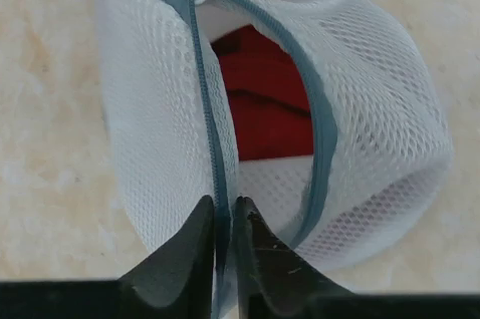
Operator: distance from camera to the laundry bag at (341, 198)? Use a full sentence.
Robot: Looking through the camera, the laundry bag is about 15.8 centimeters away.
